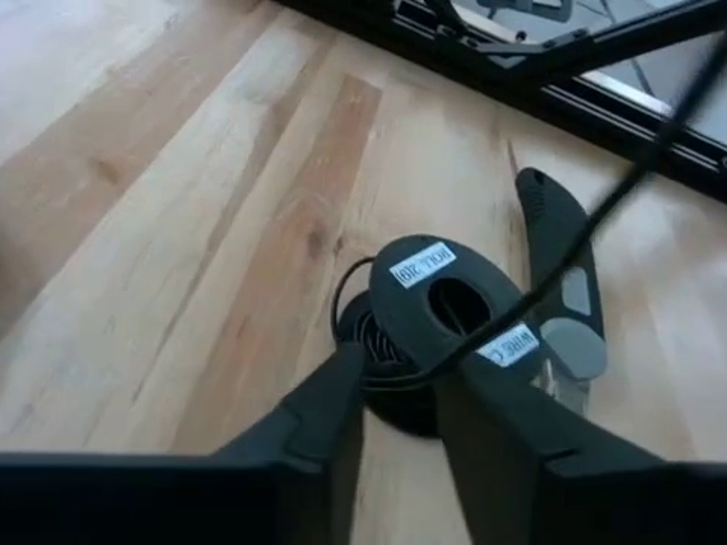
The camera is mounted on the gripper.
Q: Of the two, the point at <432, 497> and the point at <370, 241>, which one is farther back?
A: The point at <370, 241>
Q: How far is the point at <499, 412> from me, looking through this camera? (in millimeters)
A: 70 millimeters
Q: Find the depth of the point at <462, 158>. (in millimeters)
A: 314 millimeters
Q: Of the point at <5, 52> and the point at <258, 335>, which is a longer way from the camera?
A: The point at <5, 52>
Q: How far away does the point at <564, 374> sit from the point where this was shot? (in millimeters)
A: 212 millimeters
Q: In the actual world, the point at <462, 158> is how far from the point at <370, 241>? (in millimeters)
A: 118 millimeters
